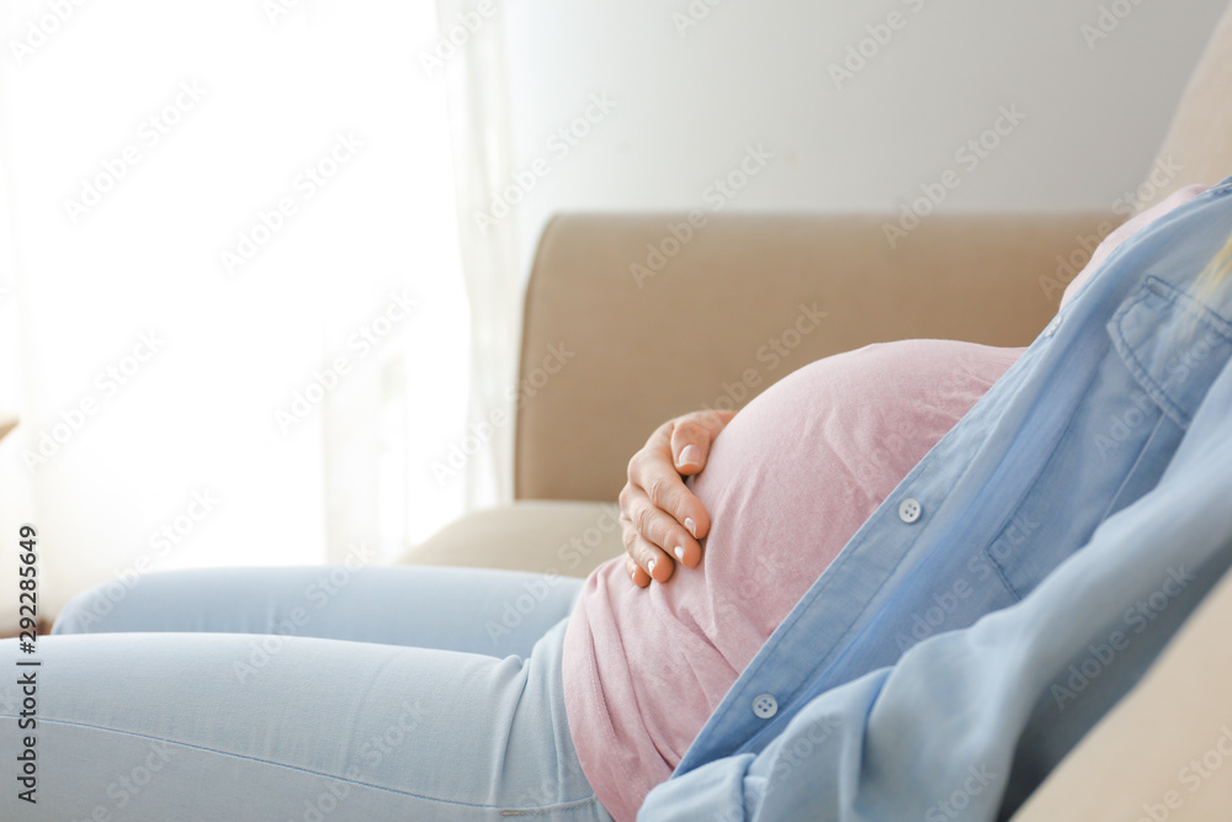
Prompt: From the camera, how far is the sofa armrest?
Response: 1.50 m.

